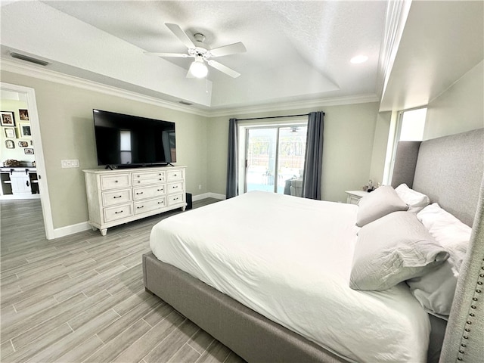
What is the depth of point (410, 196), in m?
1.757
